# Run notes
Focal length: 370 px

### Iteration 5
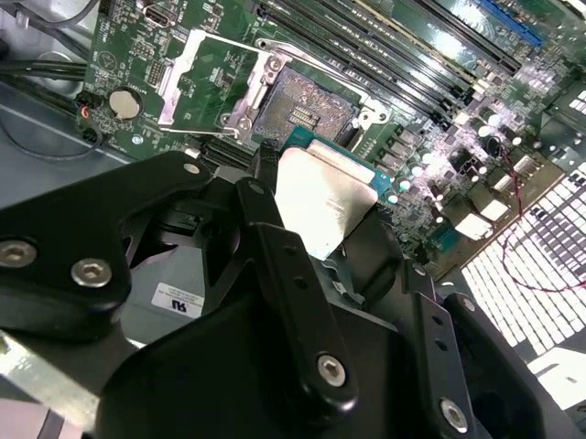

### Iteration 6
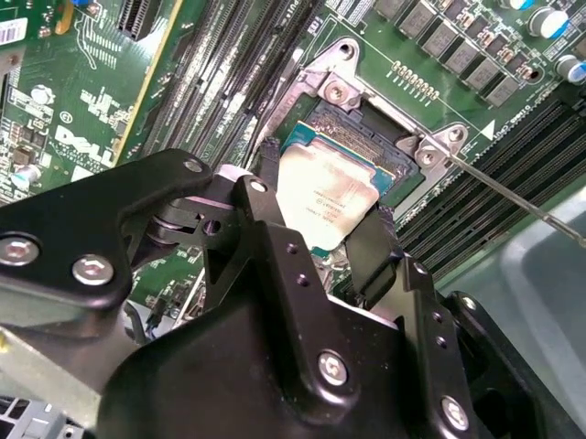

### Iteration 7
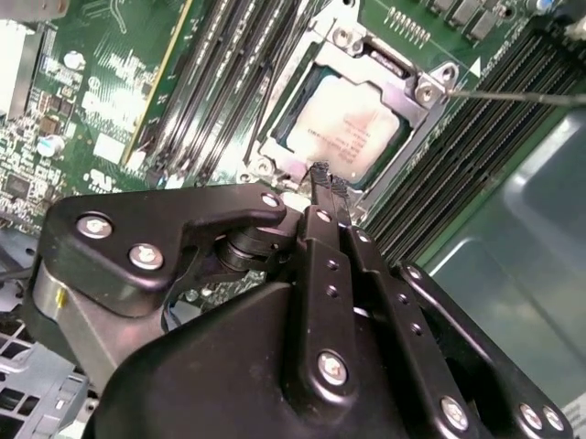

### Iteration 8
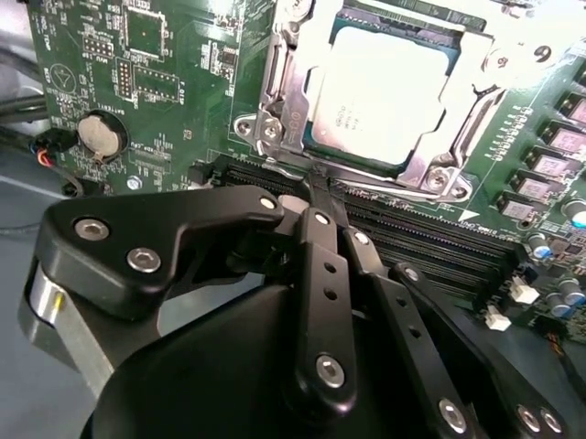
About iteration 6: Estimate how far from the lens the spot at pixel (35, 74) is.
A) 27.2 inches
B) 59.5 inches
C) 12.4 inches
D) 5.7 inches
D)
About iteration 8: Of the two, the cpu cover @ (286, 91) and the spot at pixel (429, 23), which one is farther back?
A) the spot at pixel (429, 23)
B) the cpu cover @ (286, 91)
B)
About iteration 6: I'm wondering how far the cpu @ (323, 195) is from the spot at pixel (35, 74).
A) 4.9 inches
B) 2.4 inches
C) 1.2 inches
A)
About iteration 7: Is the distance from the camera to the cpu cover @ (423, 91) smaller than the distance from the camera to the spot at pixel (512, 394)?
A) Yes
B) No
B)
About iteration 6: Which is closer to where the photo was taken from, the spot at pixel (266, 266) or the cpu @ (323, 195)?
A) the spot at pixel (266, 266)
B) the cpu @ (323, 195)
A)
